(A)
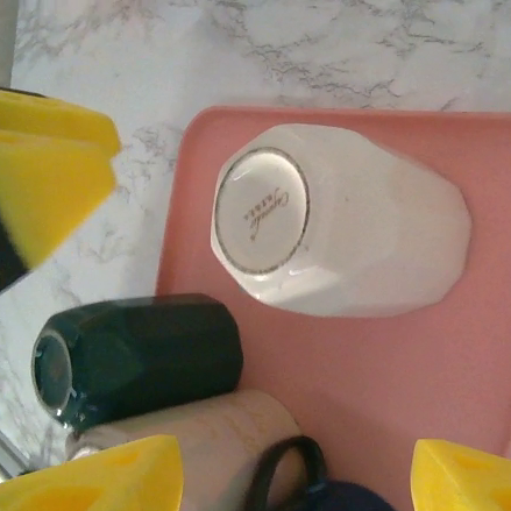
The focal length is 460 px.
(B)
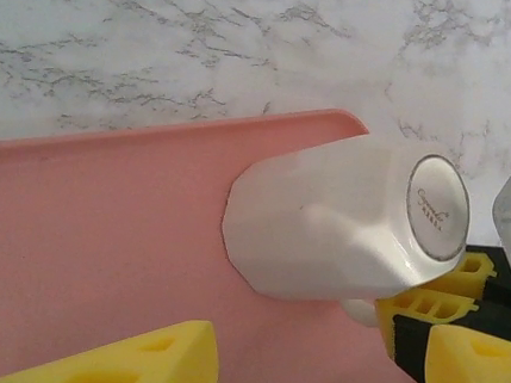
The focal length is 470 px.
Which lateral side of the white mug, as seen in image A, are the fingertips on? Left
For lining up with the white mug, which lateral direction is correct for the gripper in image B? Right
